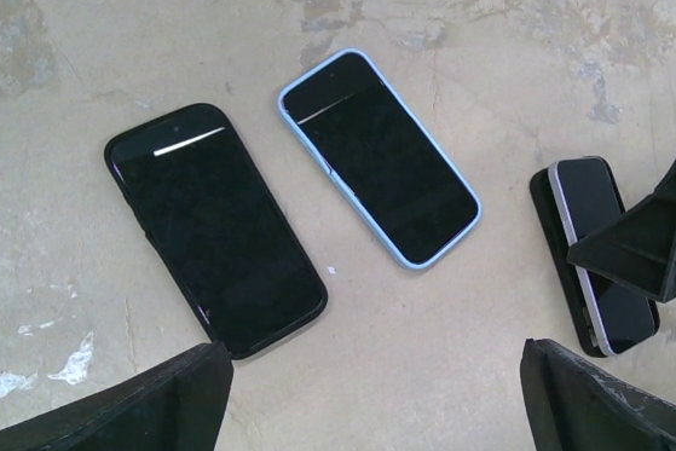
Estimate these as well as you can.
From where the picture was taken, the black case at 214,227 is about 312 mm away.
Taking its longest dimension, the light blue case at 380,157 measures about 153 mm.
